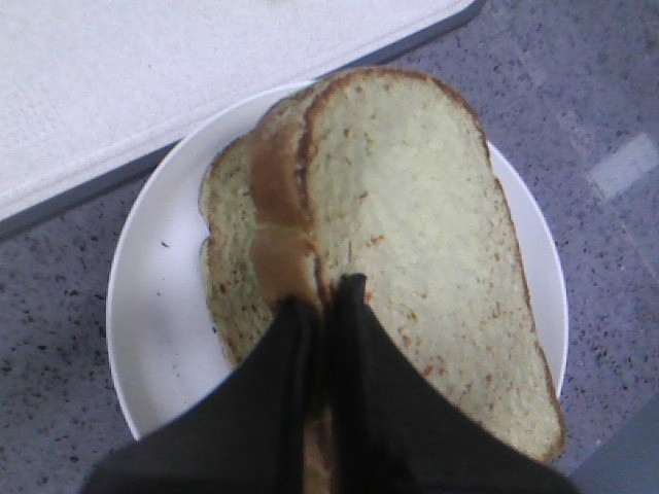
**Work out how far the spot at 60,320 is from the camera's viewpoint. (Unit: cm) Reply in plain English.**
The distance between the lens and the spot at 60,320 is 19.1 cm.

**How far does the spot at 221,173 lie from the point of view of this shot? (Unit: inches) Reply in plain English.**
The spot at 221,173 has a depth from the camera of 7.6 in.

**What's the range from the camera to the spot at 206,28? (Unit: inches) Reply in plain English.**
The estimated depth of the spot at 206,28 from the camera is 8.7 in.

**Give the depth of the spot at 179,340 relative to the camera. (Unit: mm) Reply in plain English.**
From the lens, the spot at 179,340 is about 195 mm away.

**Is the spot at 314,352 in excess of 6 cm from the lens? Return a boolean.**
true

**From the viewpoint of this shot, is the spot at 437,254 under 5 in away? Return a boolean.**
false

